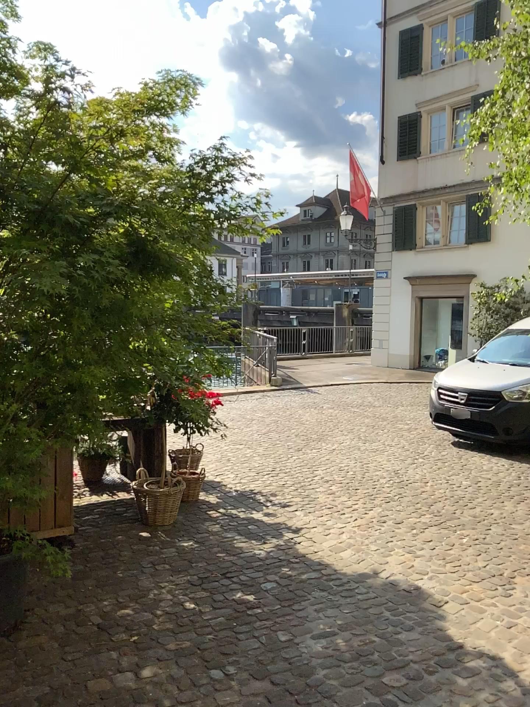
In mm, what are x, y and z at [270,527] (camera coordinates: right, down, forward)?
(34, 1353, 4504)

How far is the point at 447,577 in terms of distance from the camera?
3.59 m

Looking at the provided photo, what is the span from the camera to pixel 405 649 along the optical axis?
2.79m

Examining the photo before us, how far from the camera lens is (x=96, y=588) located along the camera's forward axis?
3.40 m

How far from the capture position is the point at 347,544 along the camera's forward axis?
414 centimetres

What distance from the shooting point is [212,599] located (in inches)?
129

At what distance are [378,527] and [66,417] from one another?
2.54 meters

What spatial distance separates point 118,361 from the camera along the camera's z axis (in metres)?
3.15

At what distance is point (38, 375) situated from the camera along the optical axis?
9.50ft

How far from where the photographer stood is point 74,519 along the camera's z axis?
15.3 feet

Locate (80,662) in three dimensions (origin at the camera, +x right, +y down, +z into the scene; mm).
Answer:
(-839, 1403, 2641)

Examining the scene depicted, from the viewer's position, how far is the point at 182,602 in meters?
3.25

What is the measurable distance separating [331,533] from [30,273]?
2.97 m

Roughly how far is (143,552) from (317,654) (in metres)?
1.64

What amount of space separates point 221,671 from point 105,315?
5.78ft

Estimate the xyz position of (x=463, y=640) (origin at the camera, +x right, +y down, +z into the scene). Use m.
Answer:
(0.97, 1.42, 2.88)
